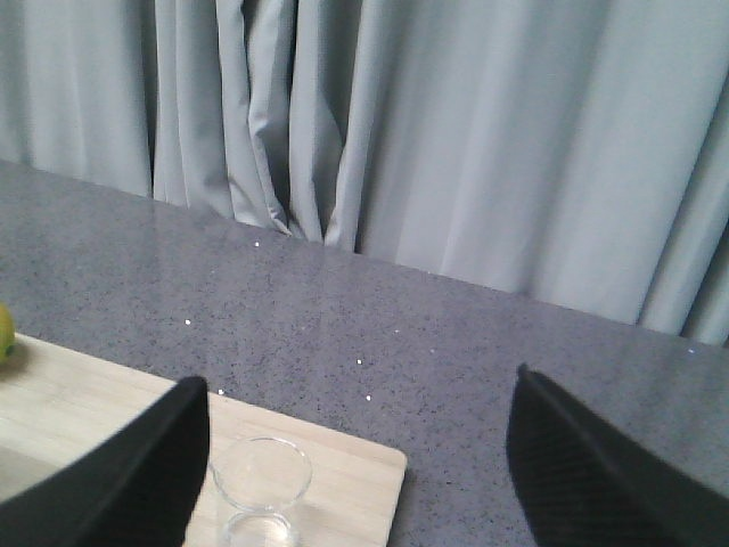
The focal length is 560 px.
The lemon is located 379 mm from the end effector's fingertips.
